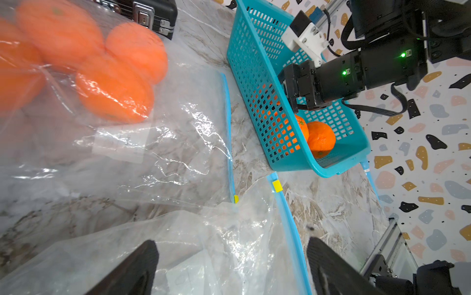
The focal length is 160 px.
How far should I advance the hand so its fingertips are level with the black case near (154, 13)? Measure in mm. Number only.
243
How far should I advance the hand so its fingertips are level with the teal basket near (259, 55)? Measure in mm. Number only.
256
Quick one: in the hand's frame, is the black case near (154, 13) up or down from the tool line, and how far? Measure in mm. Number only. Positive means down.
-150
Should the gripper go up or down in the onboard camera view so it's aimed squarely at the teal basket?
up
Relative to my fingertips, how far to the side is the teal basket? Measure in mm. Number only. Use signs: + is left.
-45
